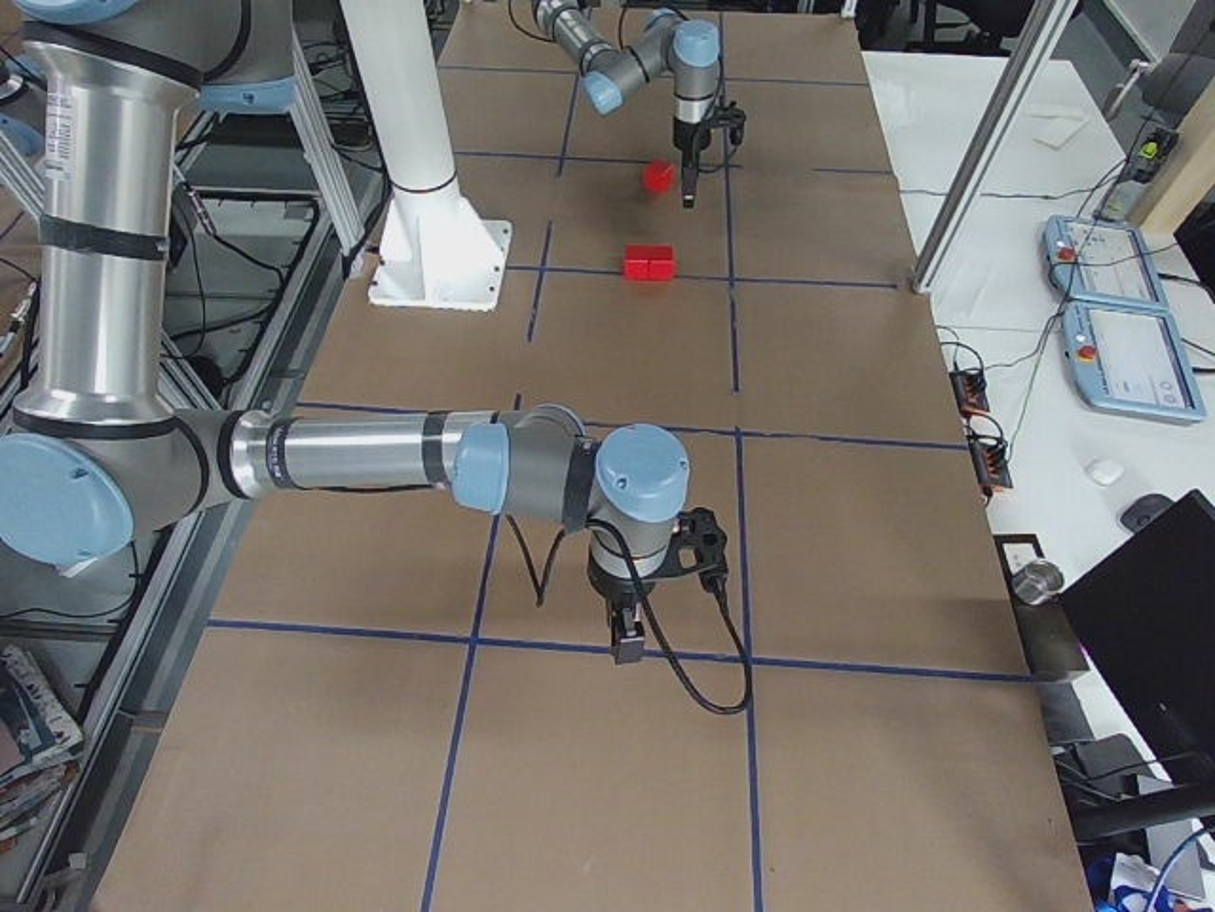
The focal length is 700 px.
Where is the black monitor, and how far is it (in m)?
(1145, 614), 0.855 m
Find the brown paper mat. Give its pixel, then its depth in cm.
(445, 715), 96.5 cm
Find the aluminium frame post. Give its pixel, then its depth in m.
(1043, 29), 1.020 m
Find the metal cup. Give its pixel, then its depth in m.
(1035, 584), 1.085 m
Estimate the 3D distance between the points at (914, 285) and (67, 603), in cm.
219.5
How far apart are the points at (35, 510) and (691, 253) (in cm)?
123.4
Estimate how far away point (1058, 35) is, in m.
1.01
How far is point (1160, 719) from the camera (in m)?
0.88
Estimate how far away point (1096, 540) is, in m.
1.23
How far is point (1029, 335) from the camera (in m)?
1.51
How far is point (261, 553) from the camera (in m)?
1.10
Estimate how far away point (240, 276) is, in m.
2.52
